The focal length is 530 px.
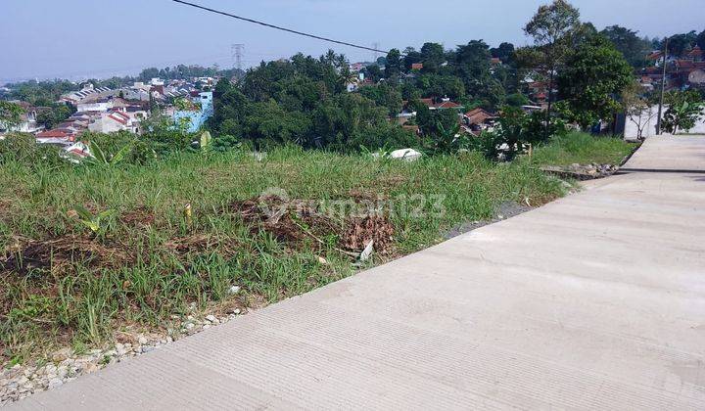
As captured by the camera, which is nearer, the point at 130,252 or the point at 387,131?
the point at 130,252

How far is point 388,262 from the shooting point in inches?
154

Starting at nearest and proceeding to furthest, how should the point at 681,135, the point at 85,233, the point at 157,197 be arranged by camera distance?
the point at 85,233
the point at 157,197
the point at 681,135

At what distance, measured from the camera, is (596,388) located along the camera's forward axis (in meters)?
2.17

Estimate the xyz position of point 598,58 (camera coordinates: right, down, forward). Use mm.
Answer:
(7689, -4601, 16531)

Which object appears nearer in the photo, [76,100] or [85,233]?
[85,233]

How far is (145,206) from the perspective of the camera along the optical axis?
425cm

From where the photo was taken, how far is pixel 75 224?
375 centimetres

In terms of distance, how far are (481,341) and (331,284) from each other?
1138 millimetres

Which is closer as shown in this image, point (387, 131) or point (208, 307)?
point (208, 307)

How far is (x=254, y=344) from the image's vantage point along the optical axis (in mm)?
2586

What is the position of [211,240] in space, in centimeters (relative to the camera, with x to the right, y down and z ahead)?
(-98, 24, 366)

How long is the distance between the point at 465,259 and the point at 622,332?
1339 millimetres

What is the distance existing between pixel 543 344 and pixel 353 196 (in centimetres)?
279

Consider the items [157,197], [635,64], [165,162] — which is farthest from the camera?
[635,64]

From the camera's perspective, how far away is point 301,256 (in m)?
3.68

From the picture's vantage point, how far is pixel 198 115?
42.8 ft

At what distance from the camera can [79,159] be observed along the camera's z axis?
6.49 m

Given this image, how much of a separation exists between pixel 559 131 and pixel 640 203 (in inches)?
267

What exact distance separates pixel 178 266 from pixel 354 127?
16896 mm

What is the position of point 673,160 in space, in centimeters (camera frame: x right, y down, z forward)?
(625, -87, 1032)

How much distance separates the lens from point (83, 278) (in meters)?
3.04

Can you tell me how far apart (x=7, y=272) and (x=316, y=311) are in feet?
6.05
